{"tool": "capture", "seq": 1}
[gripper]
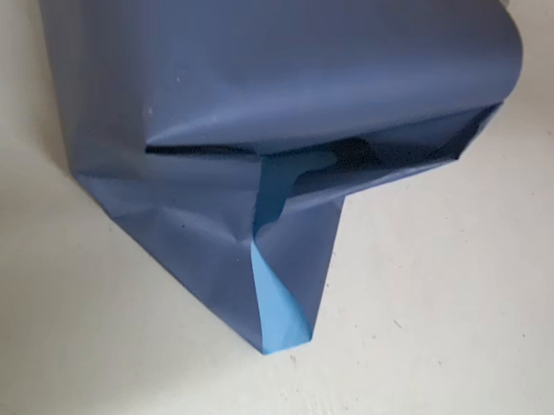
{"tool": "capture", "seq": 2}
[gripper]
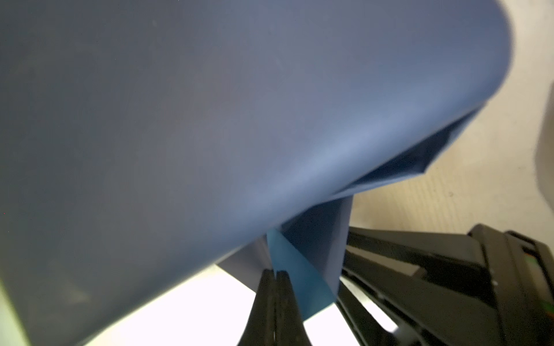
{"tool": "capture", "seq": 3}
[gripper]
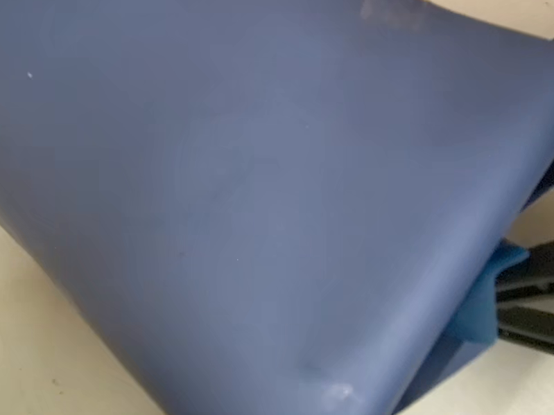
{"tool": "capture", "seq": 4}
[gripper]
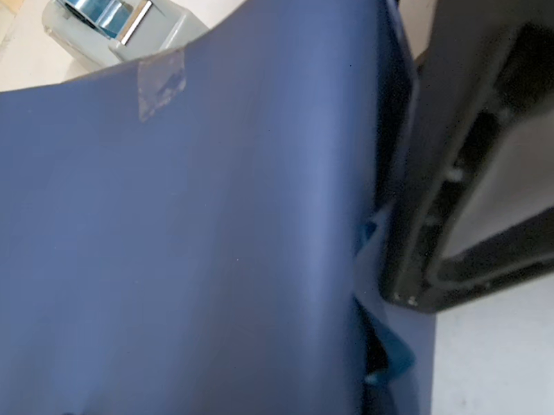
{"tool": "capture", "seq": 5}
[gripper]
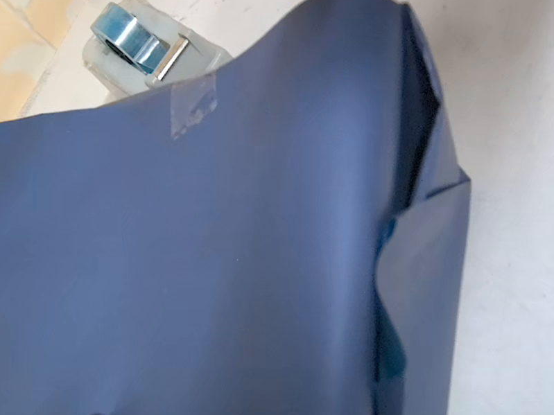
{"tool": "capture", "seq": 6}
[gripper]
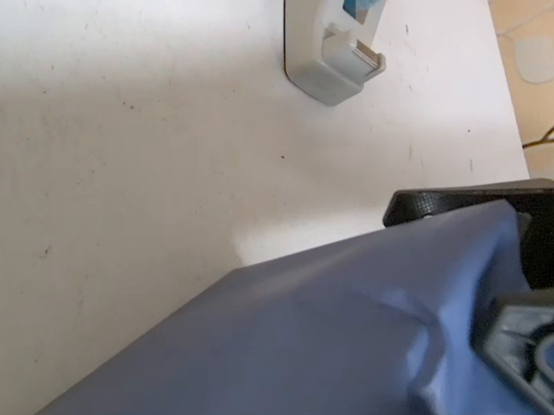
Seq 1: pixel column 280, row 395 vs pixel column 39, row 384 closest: Pixel column 39, row 384
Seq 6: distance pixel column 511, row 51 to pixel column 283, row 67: 50 centimeters
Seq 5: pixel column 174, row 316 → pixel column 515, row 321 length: 10 centimeters
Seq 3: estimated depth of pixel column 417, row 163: 12 centimeters
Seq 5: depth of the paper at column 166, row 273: 12 centimeters
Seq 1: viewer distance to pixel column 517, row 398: 27 centimeters
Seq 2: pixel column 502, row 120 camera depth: 14 centimeters
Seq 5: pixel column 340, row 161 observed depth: 10 centimeters
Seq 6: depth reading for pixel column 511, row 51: 64 centimeters
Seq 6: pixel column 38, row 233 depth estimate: 16 centimeters
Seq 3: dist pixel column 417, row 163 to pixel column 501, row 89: 3 centimeters
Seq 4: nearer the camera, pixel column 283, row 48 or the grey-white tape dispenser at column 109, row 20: Pixel column 283, row 48
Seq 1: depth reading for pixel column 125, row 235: 16 centimeters
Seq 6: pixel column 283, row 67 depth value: 28 centimeters
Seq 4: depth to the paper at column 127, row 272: 11 centimeters
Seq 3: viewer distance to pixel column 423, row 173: 12 centimeters
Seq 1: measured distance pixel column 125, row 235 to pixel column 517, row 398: 23 centimeters
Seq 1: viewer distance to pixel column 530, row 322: 29 centimeters
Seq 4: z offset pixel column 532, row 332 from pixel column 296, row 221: 5 centimeters
